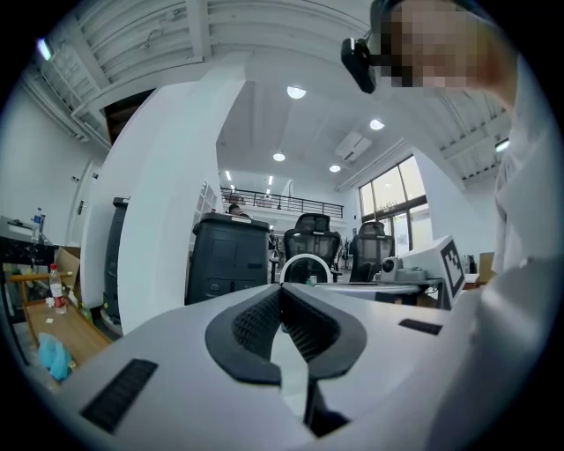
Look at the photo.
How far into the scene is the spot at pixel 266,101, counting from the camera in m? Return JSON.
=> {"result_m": 3.552}
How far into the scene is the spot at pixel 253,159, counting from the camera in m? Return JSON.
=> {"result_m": 6.089}
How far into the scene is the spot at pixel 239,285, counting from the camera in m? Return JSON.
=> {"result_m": 0.800}
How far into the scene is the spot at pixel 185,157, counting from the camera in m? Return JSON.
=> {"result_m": 0.449}
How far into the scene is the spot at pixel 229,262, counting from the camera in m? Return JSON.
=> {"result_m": 0.805}
